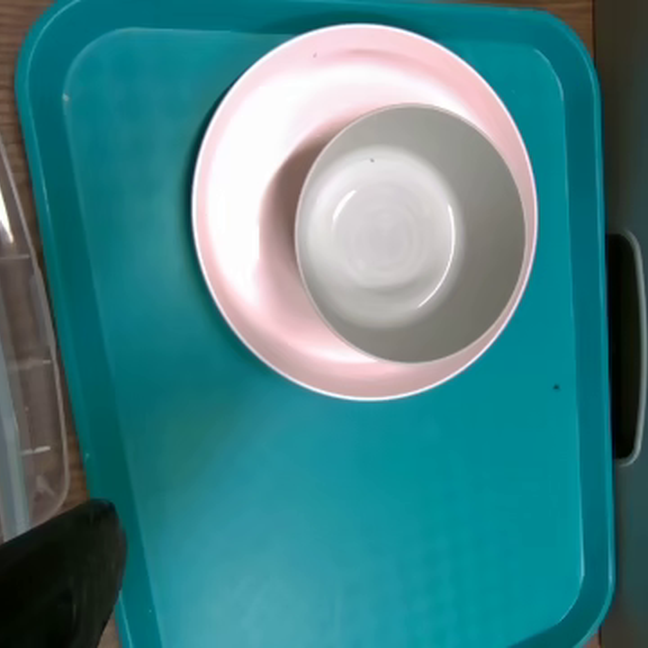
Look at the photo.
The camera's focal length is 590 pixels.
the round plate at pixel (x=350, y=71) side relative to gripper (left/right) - left
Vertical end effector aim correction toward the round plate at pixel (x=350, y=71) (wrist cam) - up
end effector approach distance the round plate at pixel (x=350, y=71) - 25 cm
